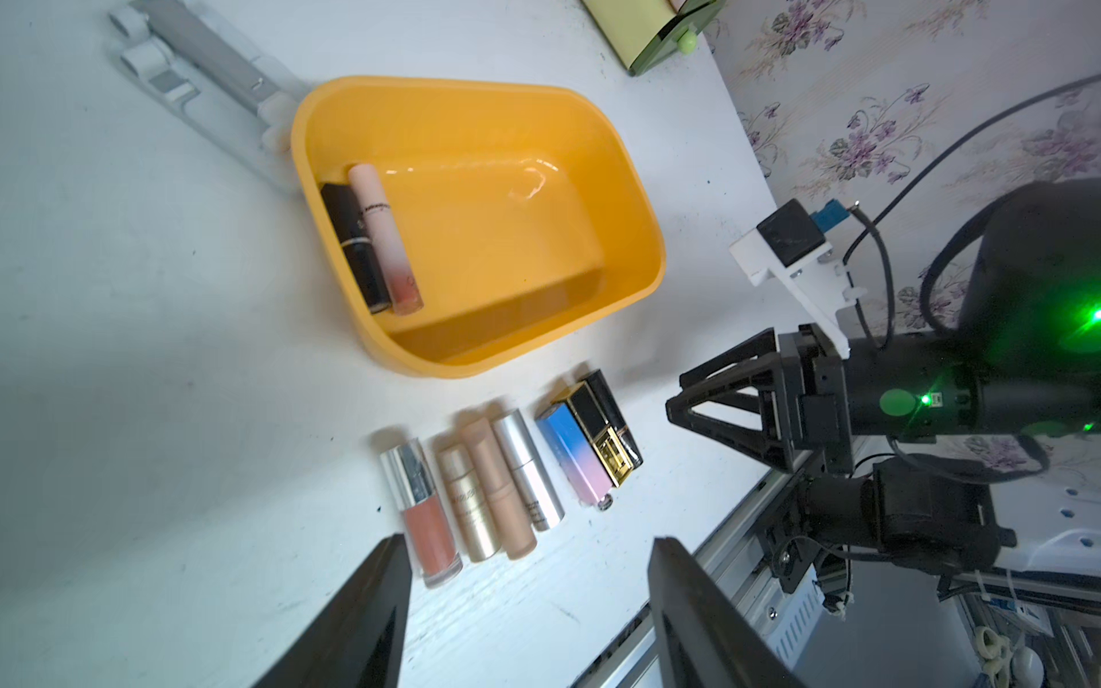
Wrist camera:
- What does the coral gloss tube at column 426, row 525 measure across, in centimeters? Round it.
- 2 centimeters
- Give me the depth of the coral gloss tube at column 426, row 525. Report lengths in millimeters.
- 212 millimeters
